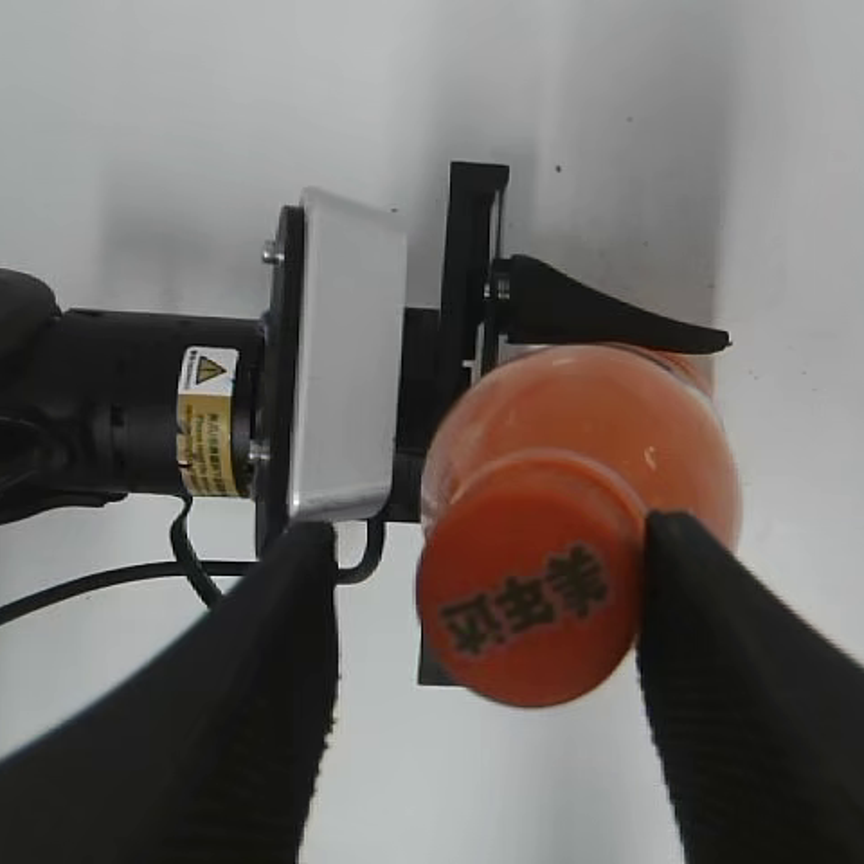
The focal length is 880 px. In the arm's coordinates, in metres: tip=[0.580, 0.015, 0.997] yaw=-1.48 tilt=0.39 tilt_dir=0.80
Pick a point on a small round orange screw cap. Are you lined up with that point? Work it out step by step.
Small round orange screw cap: pixel (530, 603)
Spot straight below the gripper: (492, 589)
Error right in the picture ≈ 0.007 m
Error up in the picture ≈ 0.002 m
Picture right, in the arm's axes = (cos(yaw), sin(yaw)) = (cos(-1.48), sin(-1.48)) = (0.091, -0.996)
Picture up, in the arm's axes = (-sin(yaw), cos(yaw)) = (0.996, 0.091)
Move = error right · picture right + error up · picture up = 0.007 · (0.091, -0.996) + 0.002 · (0.996, 0.091) = (0.003, -0.007) m
Target = tip + move = (0.580, 0.015) + (0.003, -0.007) = (0.583, 0.008) m
Distance to move = √(0.003² + (-0.007)²) = 0.008 m
Lined up (within 0.02 m)? 0.008 < 0.02, so yes
